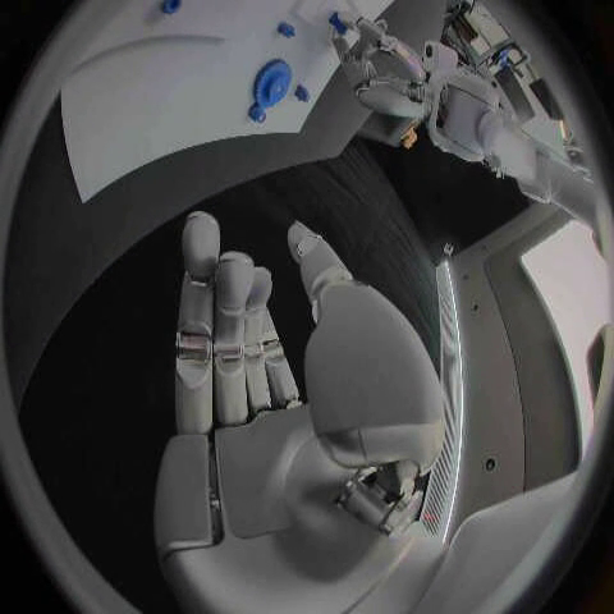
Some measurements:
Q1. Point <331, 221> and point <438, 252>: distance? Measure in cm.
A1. 232.8 centimeters

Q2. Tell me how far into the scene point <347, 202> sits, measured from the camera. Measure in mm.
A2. 1353 millimeters

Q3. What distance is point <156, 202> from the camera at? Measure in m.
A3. 0.175 meters

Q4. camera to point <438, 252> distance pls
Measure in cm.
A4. 228.8 centimeters

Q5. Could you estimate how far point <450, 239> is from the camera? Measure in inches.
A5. 81.6 inches

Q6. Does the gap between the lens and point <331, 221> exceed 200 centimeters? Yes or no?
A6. No

